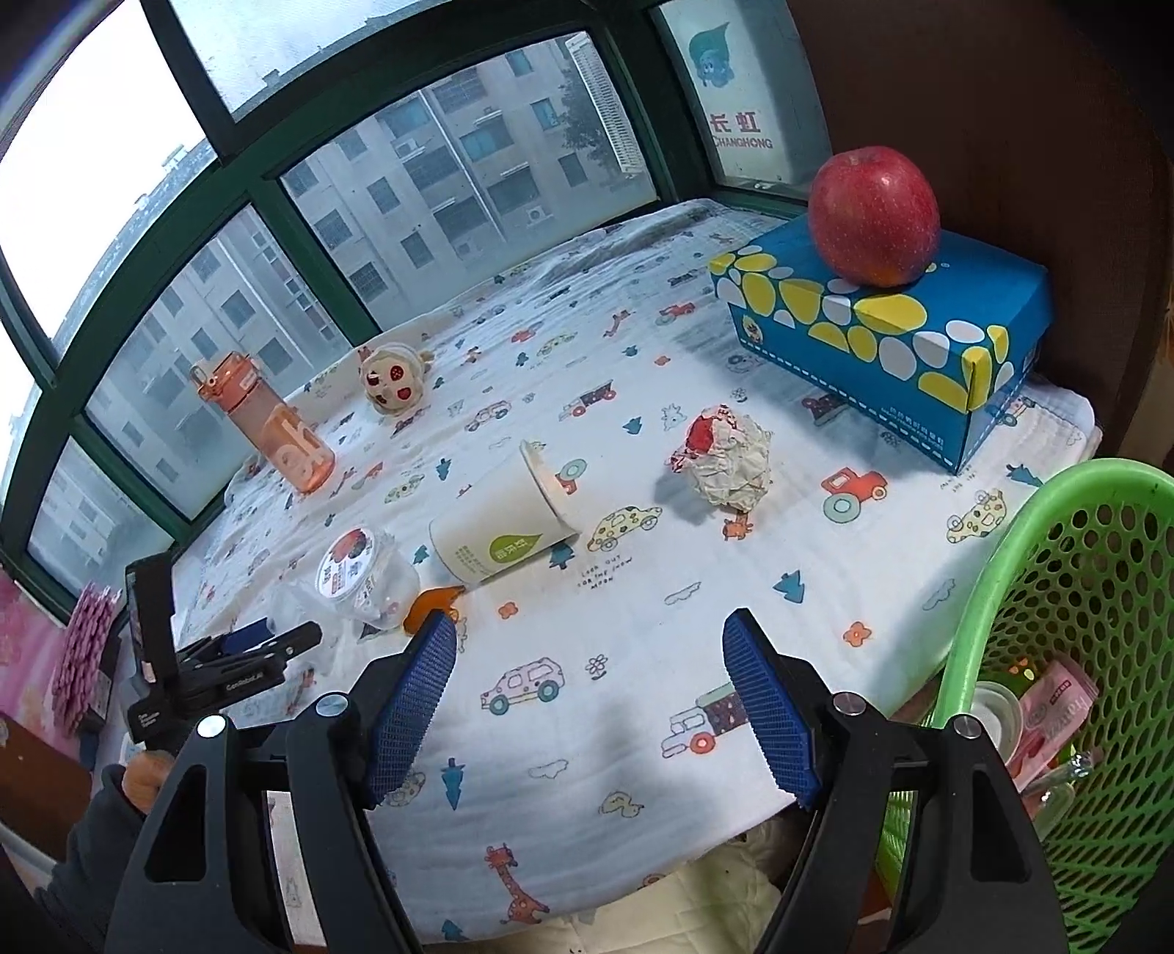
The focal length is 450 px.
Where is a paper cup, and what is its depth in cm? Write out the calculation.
Position in the image: (511, 514)
Opposite edges: (473, 484), (524, 558)
Size in pixels = √((524 - 473)² + (558 - 484)²) = 90 px
Real size ≈ 5.7 cm
Distance from the camera = focal length · real size / size in pixels = 450 · 5.7 / 90 = 28.5 cm
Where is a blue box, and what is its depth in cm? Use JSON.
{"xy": [935, 356], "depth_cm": 16.3}
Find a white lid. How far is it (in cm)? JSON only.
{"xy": [344, 568], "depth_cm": 35.9}
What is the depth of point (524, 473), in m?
0.266
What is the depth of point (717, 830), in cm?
15.2
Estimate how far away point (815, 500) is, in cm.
23.8
